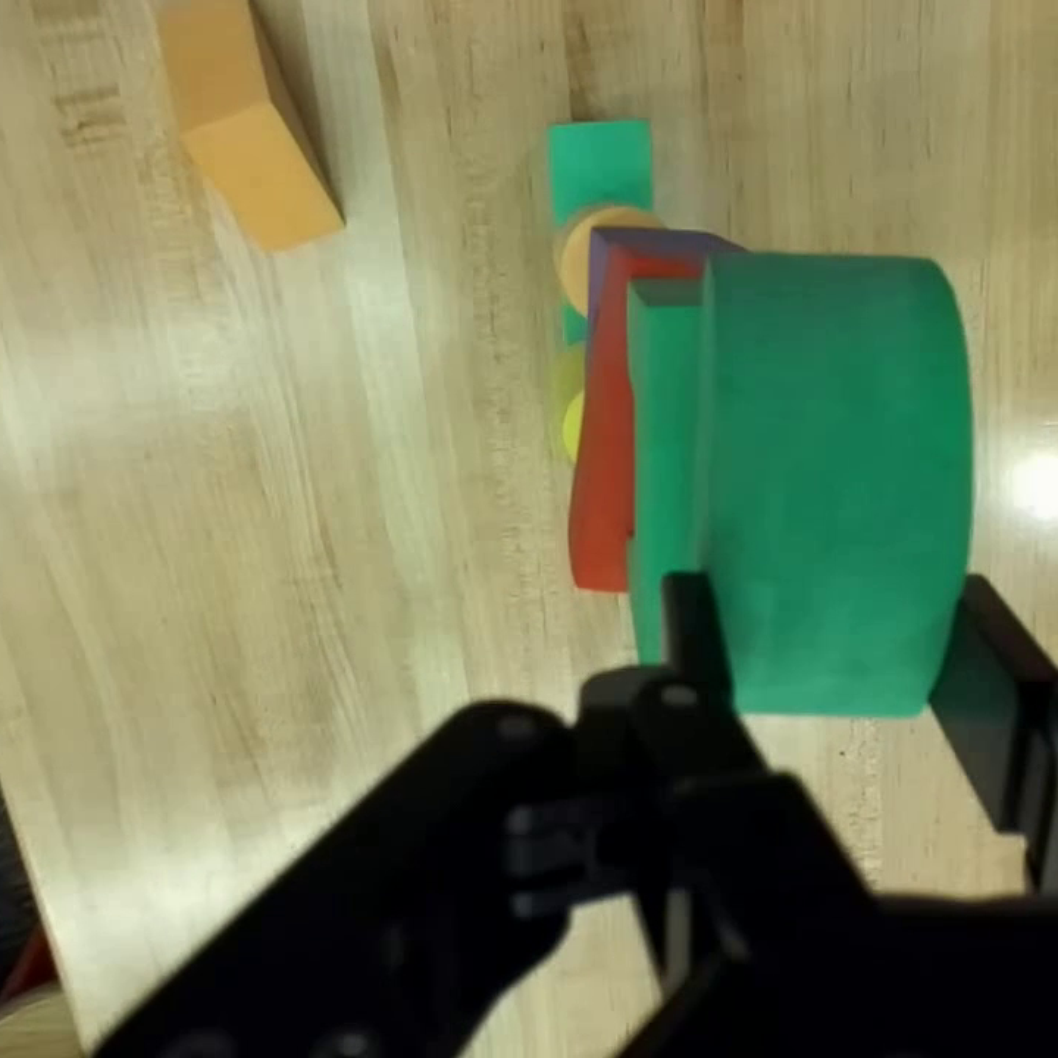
real length of the green half-round block (mm) = 74
the green half-round block aperture needed (mm) = 40
